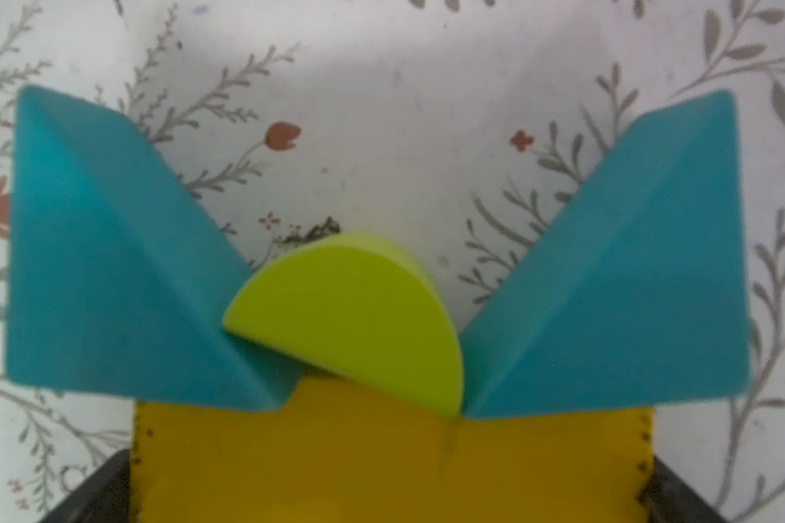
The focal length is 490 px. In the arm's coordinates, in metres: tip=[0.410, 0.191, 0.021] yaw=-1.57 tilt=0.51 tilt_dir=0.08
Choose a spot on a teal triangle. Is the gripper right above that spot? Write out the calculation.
Teal triangle: pixel (613, 325)
Going straight down, the gripper lands at: (388, 482)
Gap right in the picture: about 0.033 m
Gap up in the picture: about 0.033 m
Picture right, in the arm's axes = (cos(yaw), sin(yaw)) = (cos(-1.57), sin(-1.57)) = (0.001, -1.000)
Picture up, in the arm's axes = (-sin(yaw), cos(yaw)) = (1.000, 0.001)
Move = gap right * picture right + gap up * picture up = 0.033 * (0.001, -1.000) + 0.033 * (1.000, 0.001) = (0.033, -0.033) m
New position = tip + move = (0.410, 0.191) + (0.033, -0.033) = (0.443, 0.158) m
Distance to move = sqrt(0.033^2 + (-0.033)^2) = 0.047 m
Lined up (within 0.02 m)? 0.047 >= 0.02, so no
